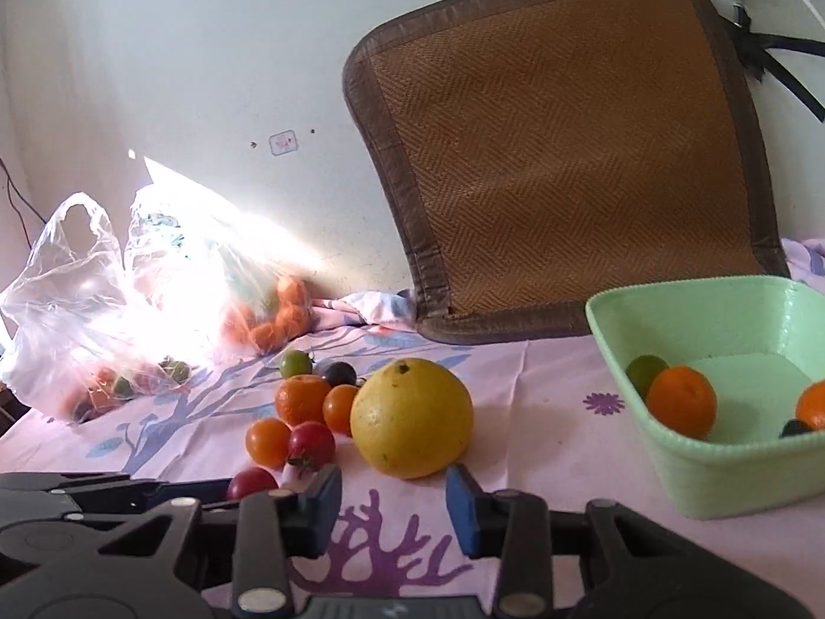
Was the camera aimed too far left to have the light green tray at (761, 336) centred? yes
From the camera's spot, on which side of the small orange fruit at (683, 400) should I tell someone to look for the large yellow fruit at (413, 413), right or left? left
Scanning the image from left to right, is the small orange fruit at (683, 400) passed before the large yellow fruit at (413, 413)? no
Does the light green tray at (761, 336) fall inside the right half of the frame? yes
